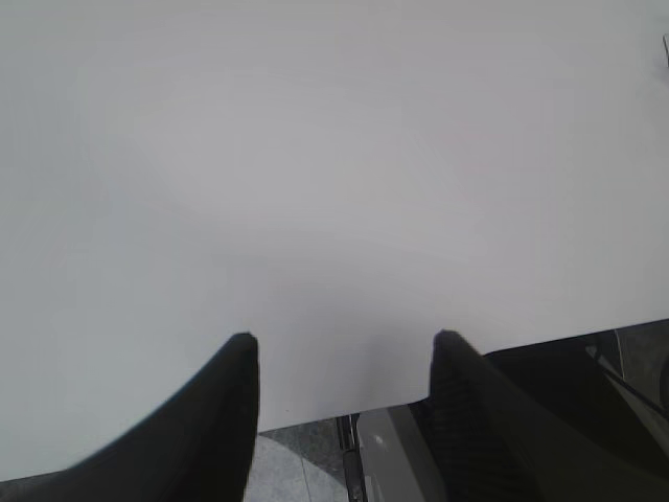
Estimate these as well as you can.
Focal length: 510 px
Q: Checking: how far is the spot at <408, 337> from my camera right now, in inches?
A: Roughly 14.3 in.
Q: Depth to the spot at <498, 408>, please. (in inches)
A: Roughly 3.3 in.
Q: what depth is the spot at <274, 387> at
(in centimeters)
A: Roughly 36.0 cm.
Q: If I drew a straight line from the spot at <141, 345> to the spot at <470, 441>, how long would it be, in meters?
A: Roughly 0.310 m.
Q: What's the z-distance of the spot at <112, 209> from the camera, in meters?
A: Roughly 0.353 m.
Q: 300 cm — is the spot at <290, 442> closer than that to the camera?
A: Yes.
